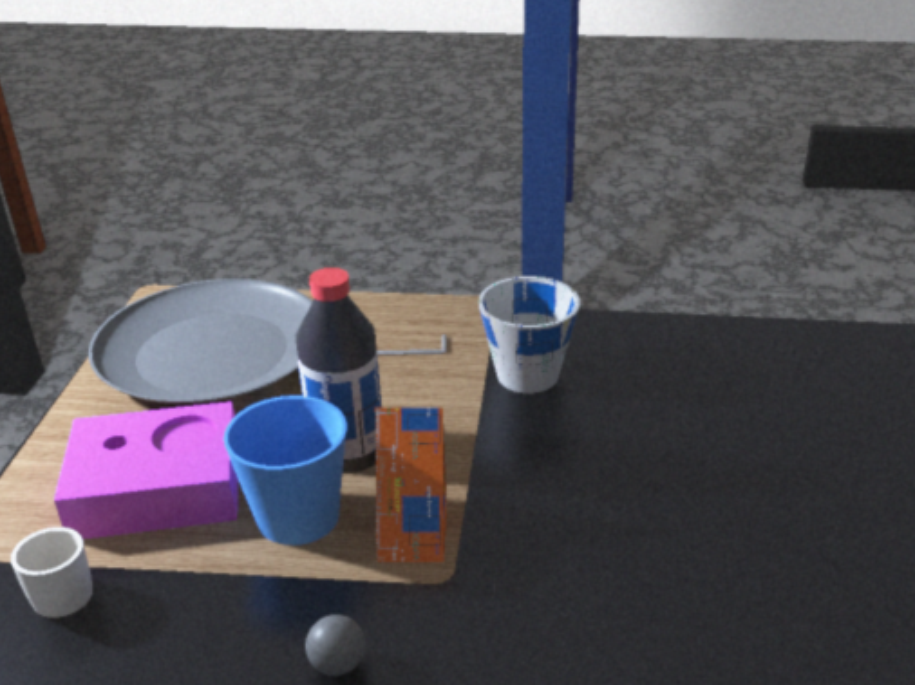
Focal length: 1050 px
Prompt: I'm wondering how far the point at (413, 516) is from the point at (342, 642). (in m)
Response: approx. 0.137 metres

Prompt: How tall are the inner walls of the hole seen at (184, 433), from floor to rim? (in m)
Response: approx. 0.007 metres

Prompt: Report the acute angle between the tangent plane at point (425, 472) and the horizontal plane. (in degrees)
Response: approx. 54°

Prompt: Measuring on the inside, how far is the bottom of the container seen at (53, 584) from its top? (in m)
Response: approx. 0.042 metres

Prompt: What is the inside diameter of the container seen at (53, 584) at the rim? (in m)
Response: approx. 0.043 metres

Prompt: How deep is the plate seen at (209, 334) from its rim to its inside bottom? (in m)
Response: approx. 0.019 metres

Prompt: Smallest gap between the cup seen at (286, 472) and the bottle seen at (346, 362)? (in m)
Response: approx. 0.015 metres

